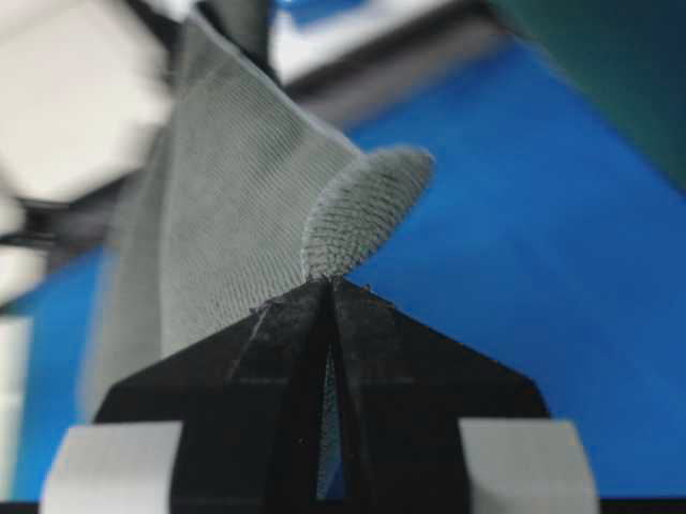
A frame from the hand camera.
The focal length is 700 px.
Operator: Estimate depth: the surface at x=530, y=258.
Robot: 61.1 centimeters from the camera.
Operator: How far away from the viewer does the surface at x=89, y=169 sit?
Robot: Roughly 90.5 centimeters.
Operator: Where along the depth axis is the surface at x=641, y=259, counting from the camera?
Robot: Somewhere near 57.9 centimeters.
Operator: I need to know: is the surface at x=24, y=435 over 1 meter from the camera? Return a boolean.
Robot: False
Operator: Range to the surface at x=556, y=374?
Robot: 52.4 centimeters or so.
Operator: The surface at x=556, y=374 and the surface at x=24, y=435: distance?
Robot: Somewhere around 49.7 centimeters.
